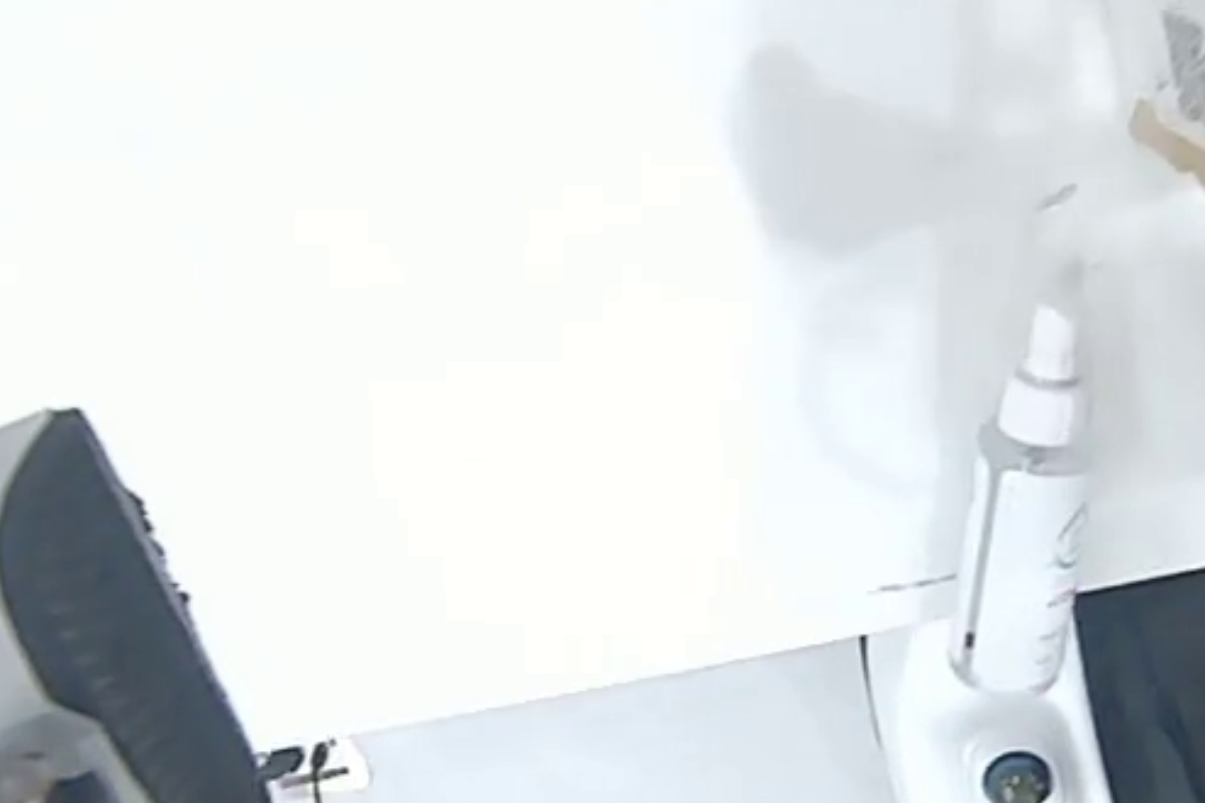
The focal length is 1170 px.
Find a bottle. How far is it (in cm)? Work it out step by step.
Location: (1023, 533)
Opposite edges: (1003, 692), (1057, 288)
Span in pixels = √((1057 − 1003)² + (692 − 288)²) = 408 px
Real span ≈ 13.9 cm
Distance = focal length × real span / span in pixels = 1170 × 13.9 / 408 = 39.9 cm
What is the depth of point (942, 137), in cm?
35.6
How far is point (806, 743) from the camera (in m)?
1.253
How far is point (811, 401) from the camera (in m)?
0.397
